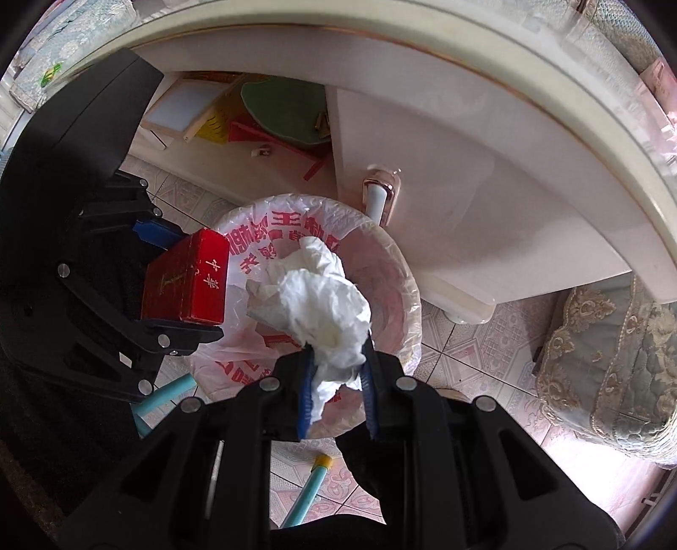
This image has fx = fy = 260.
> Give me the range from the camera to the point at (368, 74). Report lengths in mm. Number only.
75
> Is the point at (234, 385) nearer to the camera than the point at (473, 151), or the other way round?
point at (473, 151)
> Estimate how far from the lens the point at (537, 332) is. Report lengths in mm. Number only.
435
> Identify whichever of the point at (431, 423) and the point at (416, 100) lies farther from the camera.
point at (416, 100)
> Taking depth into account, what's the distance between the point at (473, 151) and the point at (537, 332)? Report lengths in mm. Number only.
511
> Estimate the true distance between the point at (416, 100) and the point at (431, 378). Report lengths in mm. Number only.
467
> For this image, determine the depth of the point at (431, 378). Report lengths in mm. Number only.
437
